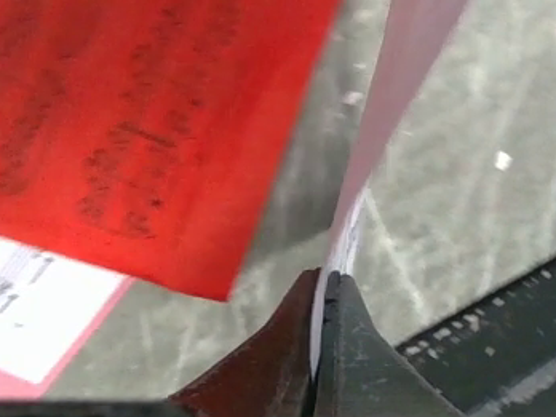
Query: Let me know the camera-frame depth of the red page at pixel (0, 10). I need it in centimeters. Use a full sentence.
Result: The estimated depth of the red page at pixel (0, 10) from the camera is 24.8 cm.
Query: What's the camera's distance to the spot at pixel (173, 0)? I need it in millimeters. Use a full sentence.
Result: Along the camera's viewing axis, the spot at pixel (173, 0) is 271 mm out.
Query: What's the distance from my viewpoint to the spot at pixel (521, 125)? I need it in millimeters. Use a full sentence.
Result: From the lens, the spot at pixel (521, 125) is about 376 mm away.
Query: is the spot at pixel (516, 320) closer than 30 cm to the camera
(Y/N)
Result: N
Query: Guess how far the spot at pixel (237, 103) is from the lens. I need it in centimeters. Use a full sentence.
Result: The spot at pixel (237, 103) lies at roughly 28.7 cm from the camera.
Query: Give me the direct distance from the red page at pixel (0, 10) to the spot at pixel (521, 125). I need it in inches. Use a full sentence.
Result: A straight line from the red page at pixel (0, 10) to the spot at pixel (521, 125) would be 10.5 in long.
